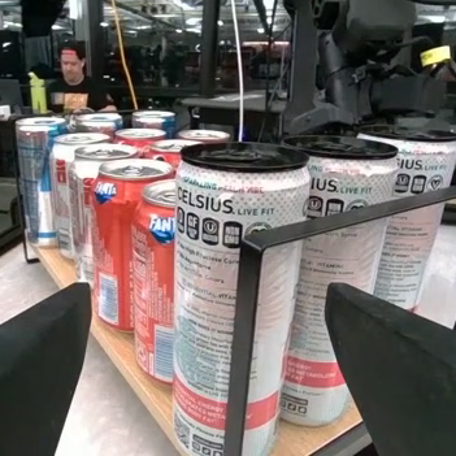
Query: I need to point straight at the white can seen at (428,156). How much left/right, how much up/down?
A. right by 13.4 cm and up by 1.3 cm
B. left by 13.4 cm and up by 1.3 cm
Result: A
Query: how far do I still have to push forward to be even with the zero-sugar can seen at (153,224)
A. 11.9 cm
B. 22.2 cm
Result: A
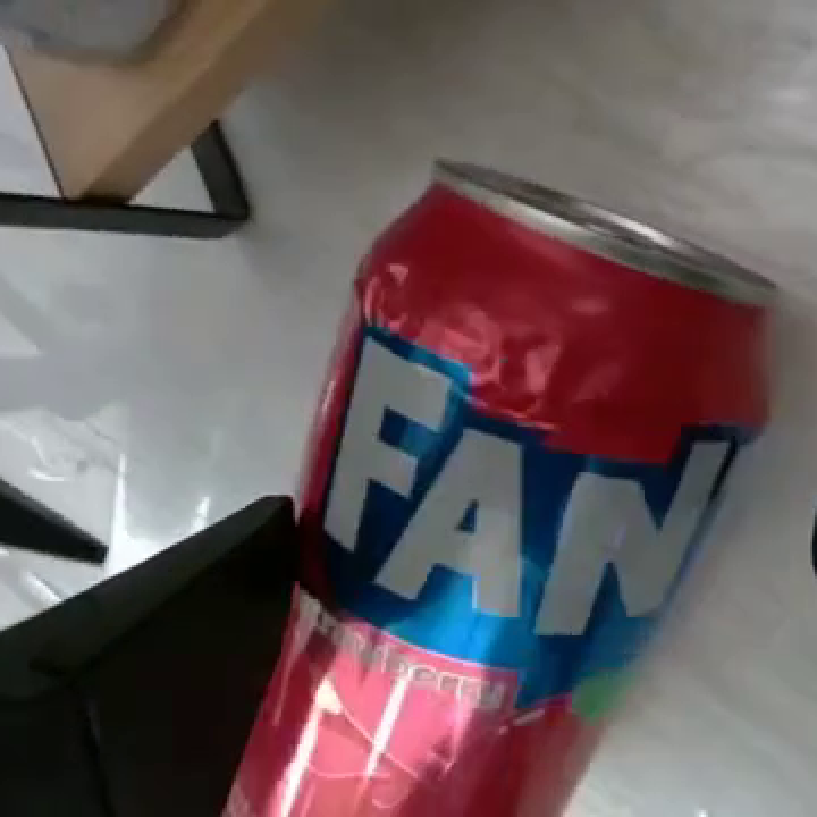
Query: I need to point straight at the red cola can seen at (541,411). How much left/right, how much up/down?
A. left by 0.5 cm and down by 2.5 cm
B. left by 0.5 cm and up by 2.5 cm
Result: B
